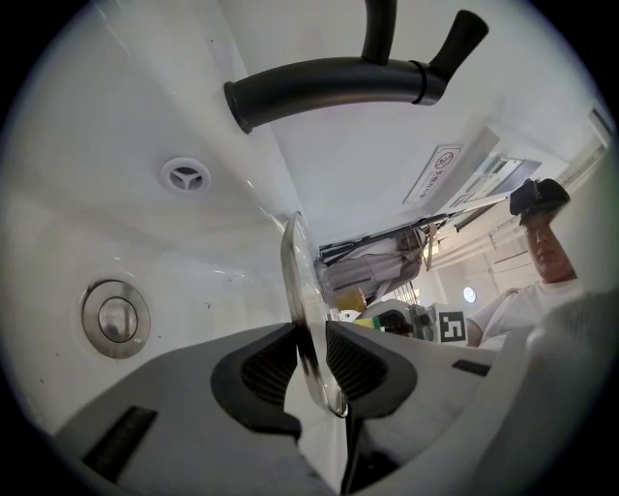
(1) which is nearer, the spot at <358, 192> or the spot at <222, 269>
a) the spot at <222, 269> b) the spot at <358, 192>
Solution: a
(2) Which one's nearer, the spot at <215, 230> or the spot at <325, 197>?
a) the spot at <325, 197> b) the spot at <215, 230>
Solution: b
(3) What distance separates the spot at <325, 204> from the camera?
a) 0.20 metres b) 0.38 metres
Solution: b
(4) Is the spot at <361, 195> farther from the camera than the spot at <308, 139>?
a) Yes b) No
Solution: a
